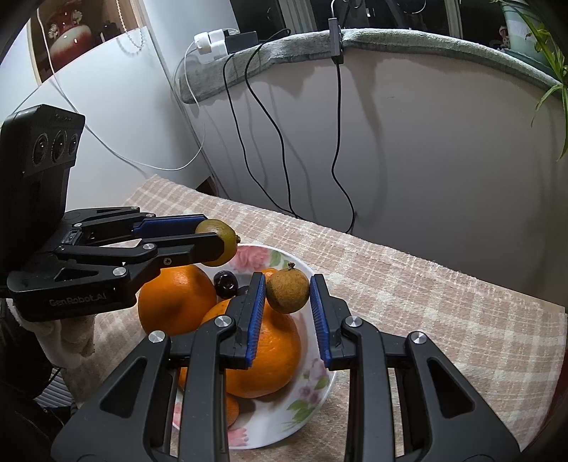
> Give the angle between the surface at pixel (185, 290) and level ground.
46 deg
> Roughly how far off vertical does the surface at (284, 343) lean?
36 deg
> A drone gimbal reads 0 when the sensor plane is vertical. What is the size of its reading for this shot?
47 deg
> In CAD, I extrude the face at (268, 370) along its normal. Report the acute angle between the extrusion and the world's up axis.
48 deg
